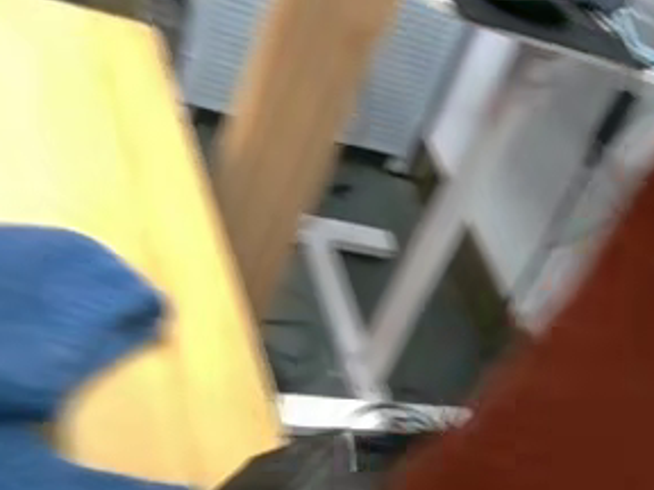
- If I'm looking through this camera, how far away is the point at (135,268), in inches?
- About 16 inches.
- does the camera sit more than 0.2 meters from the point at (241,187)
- Yes.
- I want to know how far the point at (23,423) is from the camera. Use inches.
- About 12 inches.
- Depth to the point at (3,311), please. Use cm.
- About 35 centimeters.
